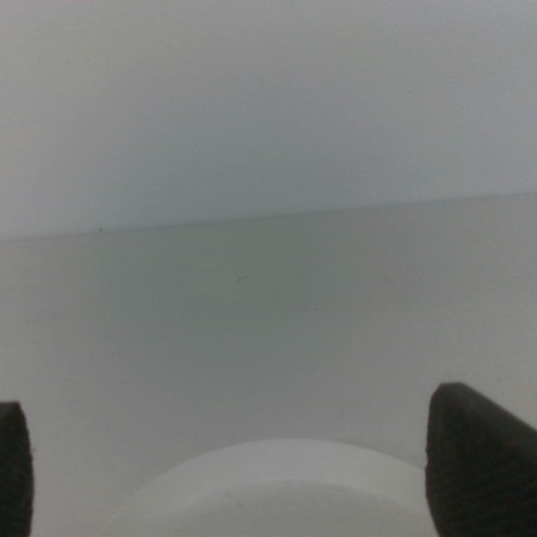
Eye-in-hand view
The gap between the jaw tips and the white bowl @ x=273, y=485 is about 0.24 meters.
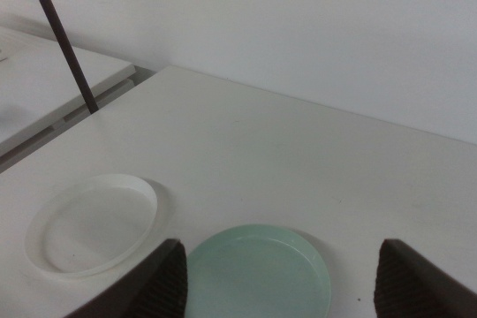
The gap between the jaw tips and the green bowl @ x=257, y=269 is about 0.40 meters.
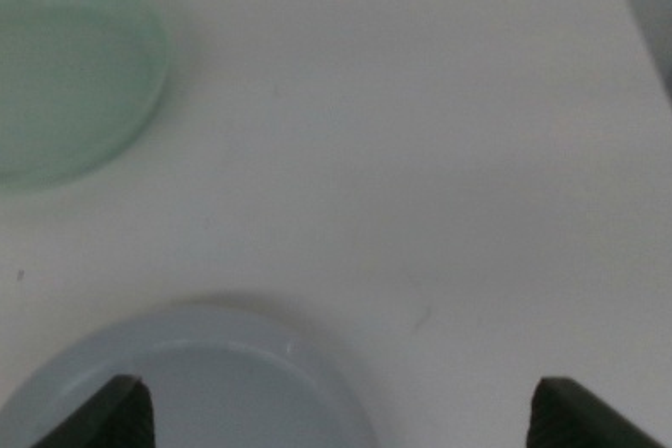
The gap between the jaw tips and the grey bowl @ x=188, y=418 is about 0.26 meters.
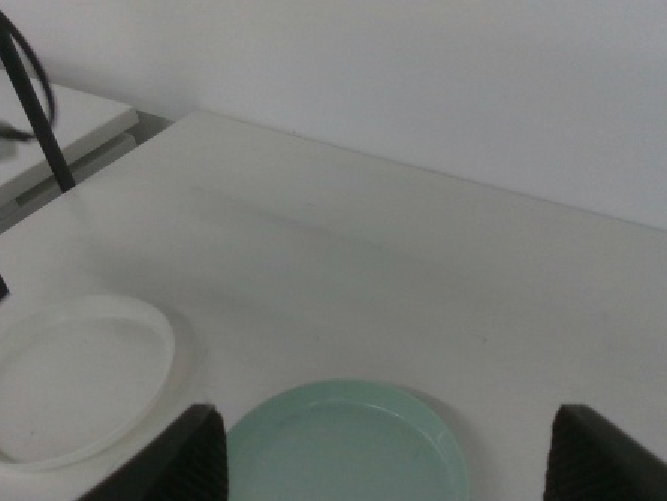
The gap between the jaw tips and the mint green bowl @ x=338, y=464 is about 0.39 meters.
